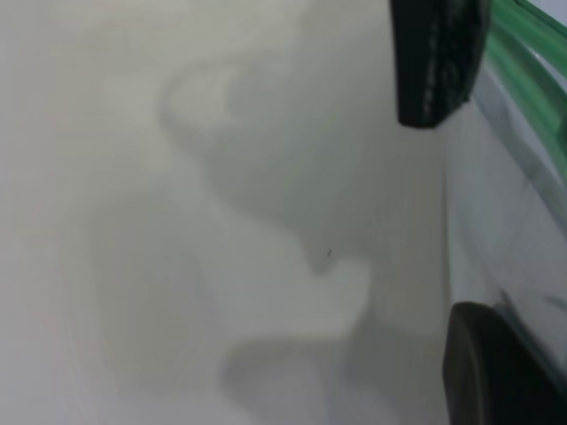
the surface at (72,358) depth estimate:
0.248 metres.
camera range to the surface at (238,136):
0.278 metres.
the surface at (307,248) distance from lens:
0.259 metres.
